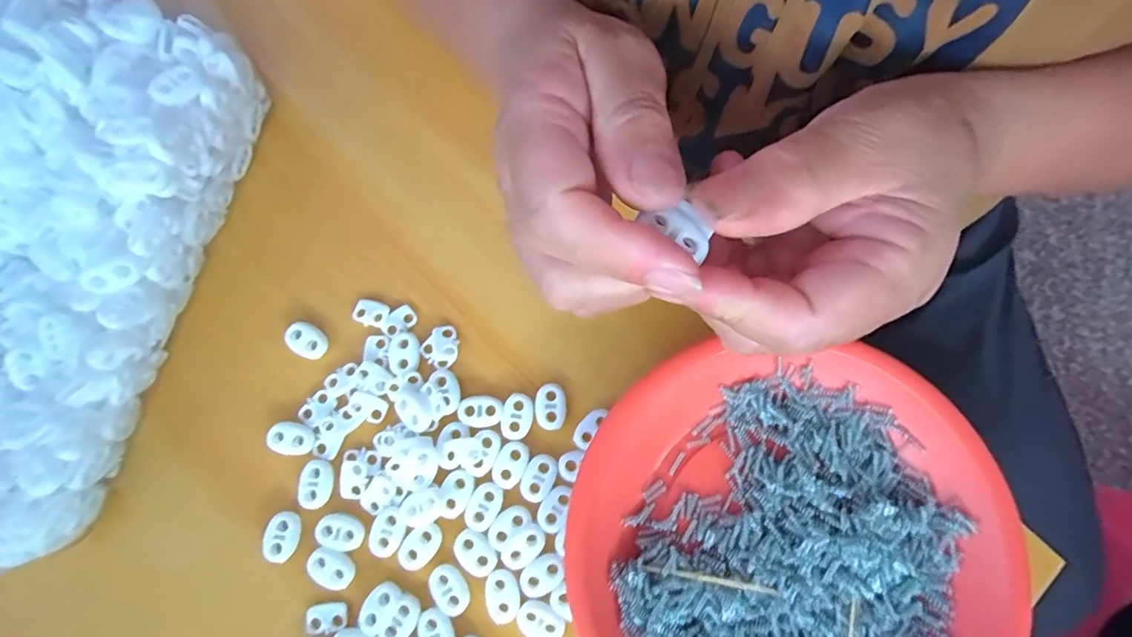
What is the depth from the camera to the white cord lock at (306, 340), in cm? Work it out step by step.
Edge pixels: (283, 340), (328, 340)
Real size parallel to the image plane ≈ 2.3 cm
Apparent size = 328 - 283 = 45 px
Focal length ≈ 520 px
Depth = focal length * real size / apparent size = 520 * 2.3 / 45 = 26.6 cm
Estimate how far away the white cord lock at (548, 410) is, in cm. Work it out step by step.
Edge pixels: (550, 383), (550, 431)
Real size parallel to the image plane ≈ 2.4 cm
Apparent size = 431 - 383 = 48 px
Depth = focal length * real size / apparent size = 520 * 2.4 / 48 = 26.0 cm
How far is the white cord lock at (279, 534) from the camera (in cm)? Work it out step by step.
Edge pixels: (281, 511), (281, 563)
Real size parallel to the image plane ≈ 2.5 cm
Apparent size = 563 - 511 = 52 px
Depth = focal length * real size / apparent size = 520 * 2.5 / 52 = 25.0 cm
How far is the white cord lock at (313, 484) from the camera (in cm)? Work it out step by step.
Edge pixels: (315, 459), (315, 509)
Real size parallel to the image plane ≈ 2.4 cm
Apparent size = 509 - 459 = 50 px
Depth = focal length * real size / apparent size = 520 * 2.4 / 50 = 25.0 cm
